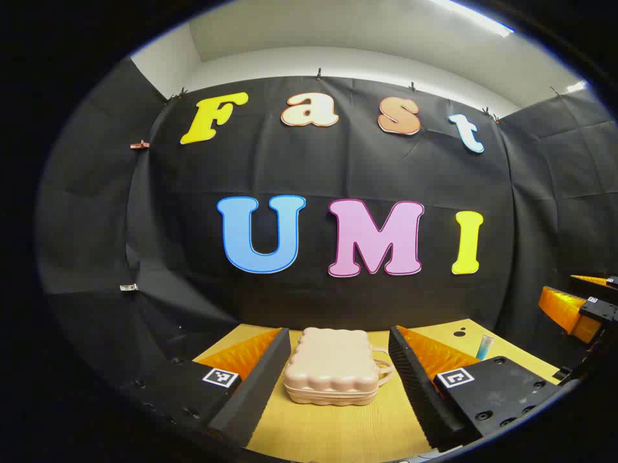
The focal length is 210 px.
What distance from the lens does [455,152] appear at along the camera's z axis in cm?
69.1

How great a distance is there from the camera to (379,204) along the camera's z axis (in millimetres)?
727

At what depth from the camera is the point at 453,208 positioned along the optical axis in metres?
0.694

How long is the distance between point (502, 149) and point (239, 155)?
51.37 inches

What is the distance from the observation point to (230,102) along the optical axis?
0.798 m

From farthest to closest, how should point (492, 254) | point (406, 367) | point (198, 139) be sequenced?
point (198, 139)
point (492, 254)
point (406, 367)

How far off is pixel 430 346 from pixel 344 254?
645mm

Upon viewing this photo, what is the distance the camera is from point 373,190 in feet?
2.397

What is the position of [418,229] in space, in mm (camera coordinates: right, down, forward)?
(412, -11, 712)

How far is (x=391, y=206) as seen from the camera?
0.722m

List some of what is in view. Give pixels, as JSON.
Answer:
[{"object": "pale pink suitcase", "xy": [331, 373]}, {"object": "wooden table", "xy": [342, 431]}, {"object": "blue-capped tube", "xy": [485, 348]}]

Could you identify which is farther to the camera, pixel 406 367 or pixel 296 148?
pixel 296 148

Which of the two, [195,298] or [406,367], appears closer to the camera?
[406,367]

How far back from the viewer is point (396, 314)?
74.8 cm

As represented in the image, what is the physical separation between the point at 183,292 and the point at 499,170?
1.657 m

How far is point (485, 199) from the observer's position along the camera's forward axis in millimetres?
672

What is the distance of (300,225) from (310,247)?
9.7 cm

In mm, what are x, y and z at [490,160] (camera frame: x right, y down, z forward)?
(860, -415, 665)
